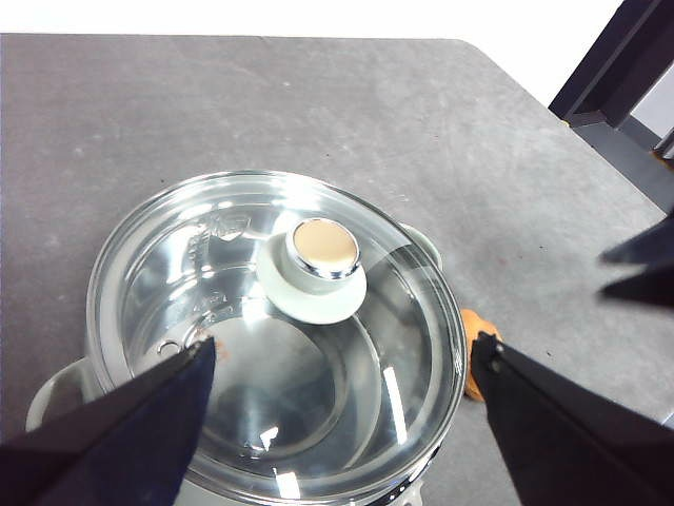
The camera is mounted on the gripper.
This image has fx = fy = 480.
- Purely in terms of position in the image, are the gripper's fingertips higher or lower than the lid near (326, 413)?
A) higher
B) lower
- A
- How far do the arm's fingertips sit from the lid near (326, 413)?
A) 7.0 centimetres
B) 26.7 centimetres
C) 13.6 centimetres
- B
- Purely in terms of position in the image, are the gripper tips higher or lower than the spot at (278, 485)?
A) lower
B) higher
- B
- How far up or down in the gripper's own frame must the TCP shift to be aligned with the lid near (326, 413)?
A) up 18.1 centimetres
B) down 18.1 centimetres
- B
